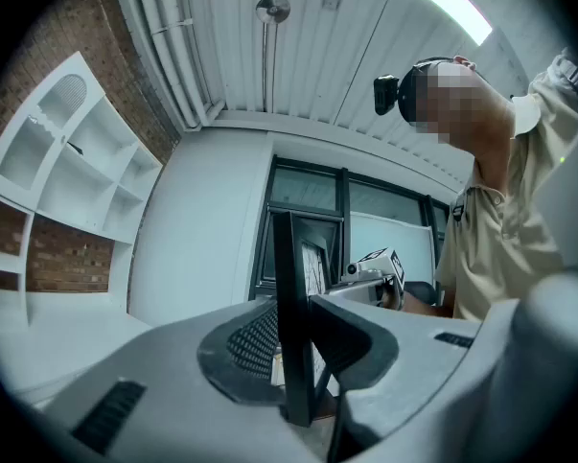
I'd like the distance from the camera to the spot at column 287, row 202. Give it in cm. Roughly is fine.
174cm

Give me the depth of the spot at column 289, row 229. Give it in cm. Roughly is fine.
10cm

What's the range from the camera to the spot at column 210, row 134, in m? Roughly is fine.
1.40m

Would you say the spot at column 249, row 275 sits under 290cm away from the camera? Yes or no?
yes

